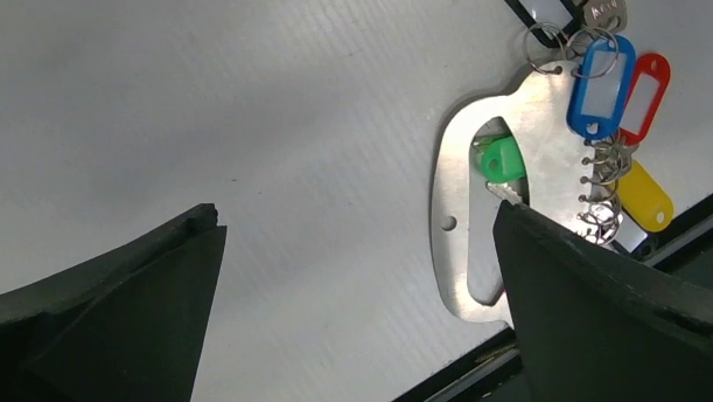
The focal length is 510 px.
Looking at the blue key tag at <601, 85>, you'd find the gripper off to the left in this shot.
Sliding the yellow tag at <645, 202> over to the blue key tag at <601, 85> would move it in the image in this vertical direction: up.
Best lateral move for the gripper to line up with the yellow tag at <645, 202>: right.
